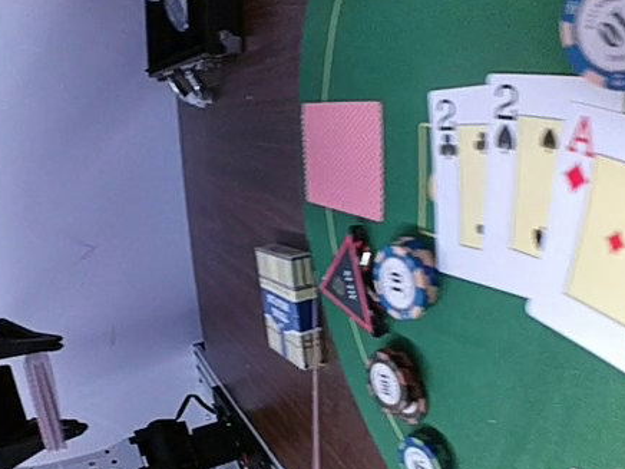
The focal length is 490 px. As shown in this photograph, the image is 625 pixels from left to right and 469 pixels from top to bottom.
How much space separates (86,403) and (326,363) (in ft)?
1.926

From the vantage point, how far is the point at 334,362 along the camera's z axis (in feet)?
1.188

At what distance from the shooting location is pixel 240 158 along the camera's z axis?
1.522 feet

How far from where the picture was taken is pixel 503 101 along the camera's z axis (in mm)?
183

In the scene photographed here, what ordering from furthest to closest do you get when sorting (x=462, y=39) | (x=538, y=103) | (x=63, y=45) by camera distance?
(x=63, y=45) > (x=462, y=39) > (x=538, y=103)

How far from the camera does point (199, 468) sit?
0.582 metres

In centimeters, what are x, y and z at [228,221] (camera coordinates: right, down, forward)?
(-9.1, -1.4, 52.6)

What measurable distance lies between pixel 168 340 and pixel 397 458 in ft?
1.935

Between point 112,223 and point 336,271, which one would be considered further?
point 112,223

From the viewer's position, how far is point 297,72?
0.335 m

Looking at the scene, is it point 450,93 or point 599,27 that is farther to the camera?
point 450,93

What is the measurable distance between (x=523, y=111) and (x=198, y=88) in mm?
399

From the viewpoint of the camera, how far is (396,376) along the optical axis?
0.262 metres

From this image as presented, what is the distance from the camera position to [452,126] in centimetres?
21.2

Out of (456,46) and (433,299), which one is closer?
(456,46)

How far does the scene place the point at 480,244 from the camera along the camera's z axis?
209 millimetres

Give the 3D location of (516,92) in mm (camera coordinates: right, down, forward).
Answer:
(81, -57, 176)

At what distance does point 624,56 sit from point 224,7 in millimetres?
355

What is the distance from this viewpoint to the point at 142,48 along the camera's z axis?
2.159 feet

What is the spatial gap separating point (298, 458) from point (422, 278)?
12.79 inches

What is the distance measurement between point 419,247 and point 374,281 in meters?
0.036

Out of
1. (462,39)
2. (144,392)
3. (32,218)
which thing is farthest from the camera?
(144,392)

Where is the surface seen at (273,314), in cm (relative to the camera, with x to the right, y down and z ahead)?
(-3.3, 6.7, 40.4)
